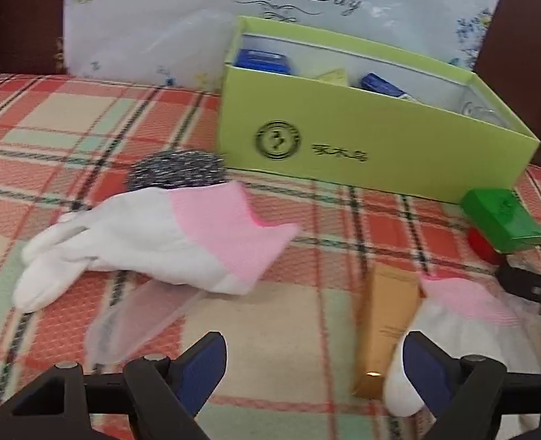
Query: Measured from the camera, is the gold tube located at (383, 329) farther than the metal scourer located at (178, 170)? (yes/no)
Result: No
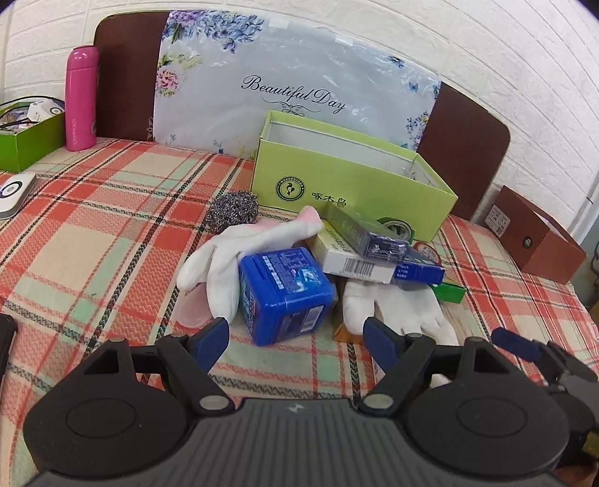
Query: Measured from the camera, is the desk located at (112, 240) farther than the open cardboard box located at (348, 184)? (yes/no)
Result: No
